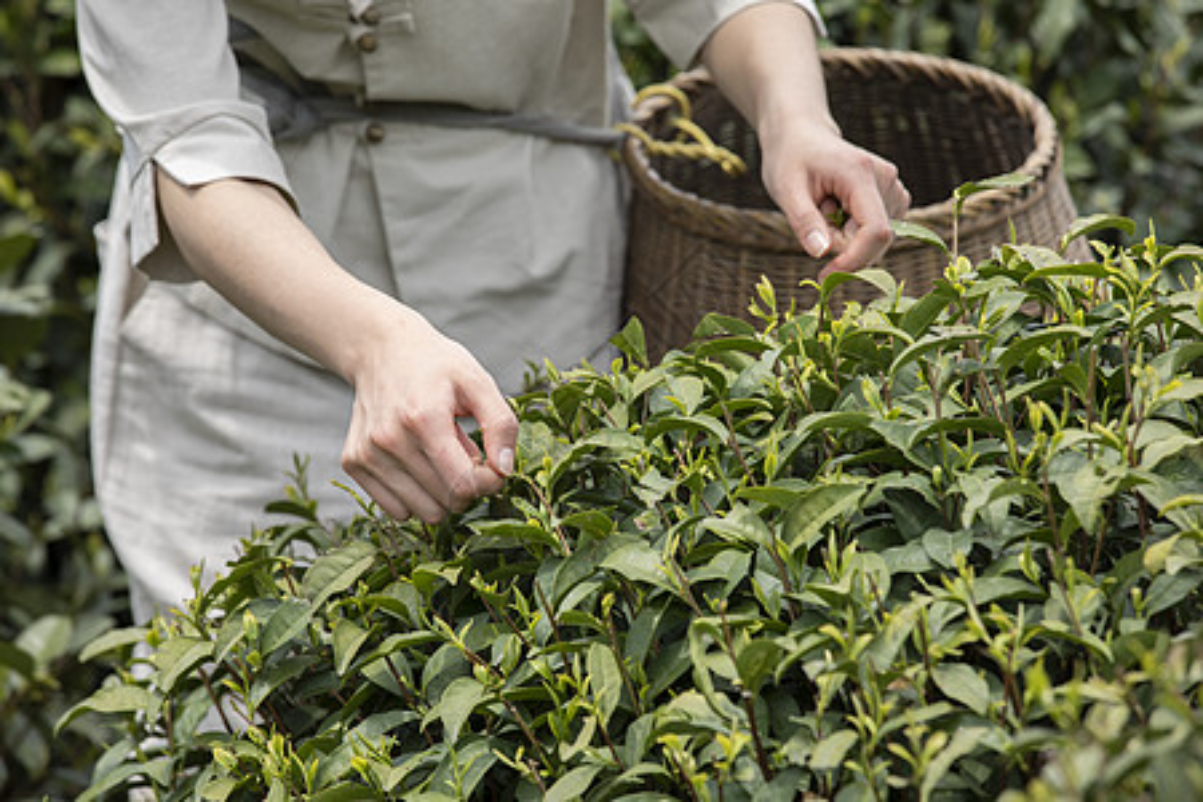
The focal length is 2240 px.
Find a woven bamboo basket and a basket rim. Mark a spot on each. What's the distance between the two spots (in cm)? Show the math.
Woven bamboo basket: pixel (875, 113), depth: about 179.7 cm
Basket rim: pixel (923, 215), depth: about 146.2 cm
Gap in the image plane: about 11.0 cm
Depth gap = 179.7 - 146.2 = 33.5 cm
Total distance = sqrt(gap in the image plane^2 + depth gap^2) = sqrt(11.0^2 + 33.5^2) = 35.3 cm
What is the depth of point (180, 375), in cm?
163.5
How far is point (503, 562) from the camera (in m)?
1.159
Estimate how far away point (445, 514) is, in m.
1.195
